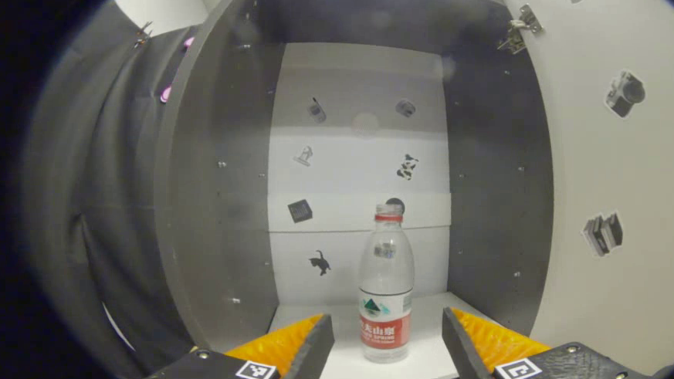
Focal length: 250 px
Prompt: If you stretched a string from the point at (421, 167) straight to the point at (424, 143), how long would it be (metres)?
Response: 0.057m

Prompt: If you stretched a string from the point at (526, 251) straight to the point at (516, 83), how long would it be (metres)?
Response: 0.252m

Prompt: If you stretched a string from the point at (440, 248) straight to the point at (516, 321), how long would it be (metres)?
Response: 0.230m

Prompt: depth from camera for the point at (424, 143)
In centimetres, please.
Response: 46.2cm

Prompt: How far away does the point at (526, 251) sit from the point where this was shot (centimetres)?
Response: 22.8cm

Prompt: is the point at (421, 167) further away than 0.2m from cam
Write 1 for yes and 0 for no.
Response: 1

